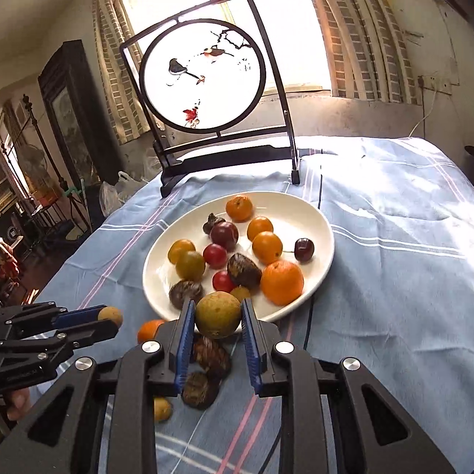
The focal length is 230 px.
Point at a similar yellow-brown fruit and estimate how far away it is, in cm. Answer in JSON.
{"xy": [217, 315], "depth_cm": 11.2}
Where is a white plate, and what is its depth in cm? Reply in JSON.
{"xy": [320, 233], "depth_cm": 26.6}
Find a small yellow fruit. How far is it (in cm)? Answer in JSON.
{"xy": [162, 408], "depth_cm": 16.3}
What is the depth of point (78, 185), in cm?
167.2
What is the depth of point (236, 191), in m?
0.48
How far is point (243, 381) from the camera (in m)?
0.18
